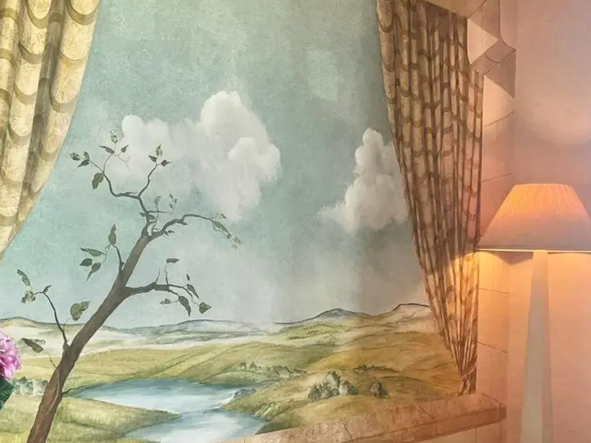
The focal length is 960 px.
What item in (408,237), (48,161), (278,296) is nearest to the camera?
(48,161)

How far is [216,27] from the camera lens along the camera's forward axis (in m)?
2.97

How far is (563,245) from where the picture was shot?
3.60m

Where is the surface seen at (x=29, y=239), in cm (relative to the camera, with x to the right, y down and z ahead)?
(-65, 5, 246)

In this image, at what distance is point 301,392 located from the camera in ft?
10.4

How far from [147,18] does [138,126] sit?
0.98ft

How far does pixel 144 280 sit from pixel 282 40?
95 centimetres

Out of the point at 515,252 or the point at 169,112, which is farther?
the point at 515,252

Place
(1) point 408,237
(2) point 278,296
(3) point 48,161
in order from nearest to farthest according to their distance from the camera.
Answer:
(3) point 48,161 < (2) point 278,296 < (1) point 408,237

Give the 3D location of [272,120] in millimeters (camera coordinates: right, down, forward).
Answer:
(-69, -316, 3121)

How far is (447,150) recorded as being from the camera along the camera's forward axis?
3872 mm

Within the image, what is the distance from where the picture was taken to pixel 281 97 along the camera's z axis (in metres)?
3.16

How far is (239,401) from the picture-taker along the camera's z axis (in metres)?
2.95

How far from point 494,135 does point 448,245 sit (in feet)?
1.99

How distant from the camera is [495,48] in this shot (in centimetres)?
419

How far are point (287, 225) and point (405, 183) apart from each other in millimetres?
697

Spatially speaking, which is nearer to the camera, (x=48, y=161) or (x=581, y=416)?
(x=48, y=161)

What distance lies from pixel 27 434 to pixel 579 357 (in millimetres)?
2491

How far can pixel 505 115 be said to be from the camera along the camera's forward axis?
4.24 m

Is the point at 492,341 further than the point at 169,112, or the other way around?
the point at 492,341

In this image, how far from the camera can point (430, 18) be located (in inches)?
149

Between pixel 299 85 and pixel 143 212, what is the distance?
773 millimetres

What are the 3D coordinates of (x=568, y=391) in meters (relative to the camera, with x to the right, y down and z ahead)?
(1.19, 0.74, 4.06)
